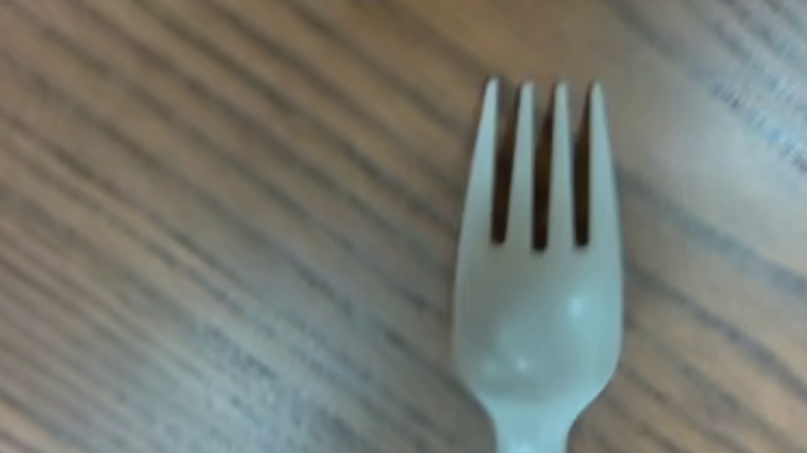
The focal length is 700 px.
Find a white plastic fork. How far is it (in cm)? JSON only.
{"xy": [538, 298], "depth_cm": 11.5}
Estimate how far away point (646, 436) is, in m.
0.12
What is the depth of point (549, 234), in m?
0.11
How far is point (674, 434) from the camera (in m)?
0.12
